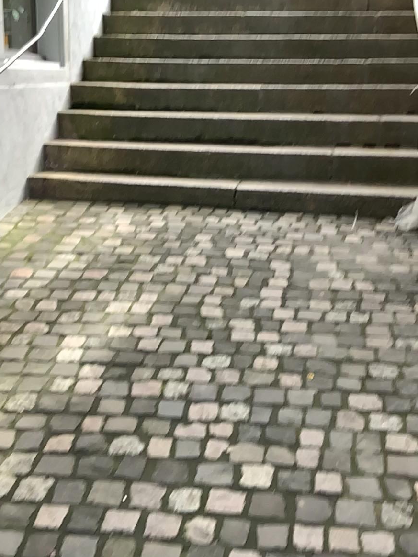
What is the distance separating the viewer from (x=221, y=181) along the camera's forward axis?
4538mm

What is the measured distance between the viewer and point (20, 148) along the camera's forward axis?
4338 mm

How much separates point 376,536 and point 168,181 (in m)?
2.97

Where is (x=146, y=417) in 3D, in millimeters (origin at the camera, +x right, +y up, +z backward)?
(-195, -435, -2411)

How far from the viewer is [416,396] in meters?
2.49

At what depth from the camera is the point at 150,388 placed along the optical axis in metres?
2.56

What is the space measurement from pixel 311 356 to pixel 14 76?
2.41 m

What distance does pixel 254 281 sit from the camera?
3348mm

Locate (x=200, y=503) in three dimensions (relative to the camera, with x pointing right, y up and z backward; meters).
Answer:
(-0.02, -0.59, -2.04)

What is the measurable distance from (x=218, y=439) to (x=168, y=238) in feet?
5.57

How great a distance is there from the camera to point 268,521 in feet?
6.49

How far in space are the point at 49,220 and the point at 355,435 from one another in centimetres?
233

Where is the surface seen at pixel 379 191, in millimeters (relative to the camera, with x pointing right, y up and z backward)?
(954, 485, -4255)

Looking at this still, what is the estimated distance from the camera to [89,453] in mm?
2241

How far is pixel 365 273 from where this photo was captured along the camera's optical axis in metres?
3.39

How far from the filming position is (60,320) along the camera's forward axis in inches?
119
